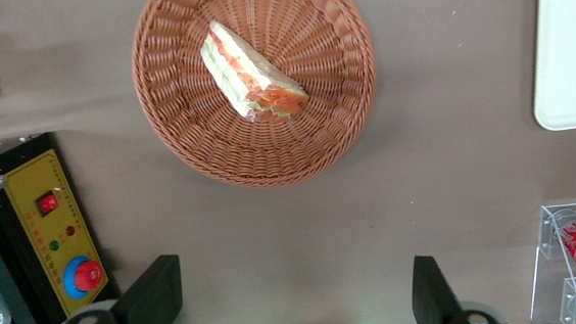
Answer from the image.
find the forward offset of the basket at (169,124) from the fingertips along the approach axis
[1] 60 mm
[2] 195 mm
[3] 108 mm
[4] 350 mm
[4]
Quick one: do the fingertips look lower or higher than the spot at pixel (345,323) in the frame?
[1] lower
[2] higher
[2]
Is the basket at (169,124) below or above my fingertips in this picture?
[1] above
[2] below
[1]
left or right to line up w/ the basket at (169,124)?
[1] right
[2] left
[2]
